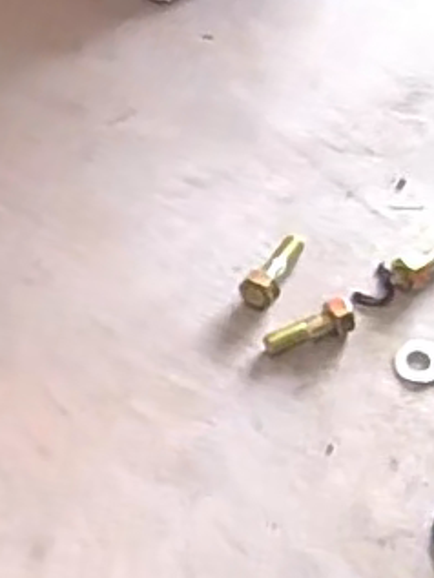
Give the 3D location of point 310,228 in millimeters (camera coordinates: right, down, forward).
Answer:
(52, -33, 573)

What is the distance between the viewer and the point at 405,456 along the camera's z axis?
48.7 centimetres

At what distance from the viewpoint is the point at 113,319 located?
0.54 meters

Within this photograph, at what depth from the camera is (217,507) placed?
467 millimetres

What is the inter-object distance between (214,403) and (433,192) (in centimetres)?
18.7

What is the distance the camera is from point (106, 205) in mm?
585

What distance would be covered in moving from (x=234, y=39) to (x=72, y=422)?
0.29 meters

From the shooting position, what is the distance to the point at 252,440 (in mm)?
491

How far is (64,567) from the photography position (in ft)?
1.48

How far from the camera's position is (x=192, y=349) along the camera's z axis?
20.67 inches

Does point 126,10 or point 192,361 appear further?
point 126,10

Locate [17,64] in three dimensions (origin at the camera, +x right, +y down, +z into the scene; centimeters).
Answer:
(-12.6, -14.1, 67.0)

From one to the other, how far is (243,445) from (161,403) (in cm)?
4.7

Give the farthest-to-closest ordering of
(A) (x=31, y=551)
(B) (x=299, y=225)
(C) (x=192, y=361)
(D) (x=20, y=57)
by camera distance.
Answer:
(D) (x=20, y=57), (B) (x=299, y=225), (C) (x=192, y=361), (A) (x=31, y=551)

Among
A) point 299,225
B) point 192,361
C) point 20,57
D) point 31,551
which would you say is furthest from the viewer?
point 20,57

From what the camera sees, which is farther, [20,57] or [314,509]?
[20,57]

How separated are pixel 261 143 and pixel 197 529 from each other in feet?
0.83

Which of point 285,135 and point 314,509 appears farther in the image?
point 285,135

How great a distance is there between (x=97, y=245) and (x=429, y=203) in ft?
0.62

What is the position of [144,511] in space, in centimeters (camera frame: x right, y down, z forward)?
(-3.3, 10.2, 46.8)

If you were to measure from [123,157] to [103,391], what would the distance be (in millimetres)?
158

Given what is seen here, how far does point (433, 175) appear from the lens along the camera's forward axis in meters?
0.60

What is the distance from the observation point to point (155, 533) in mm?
460
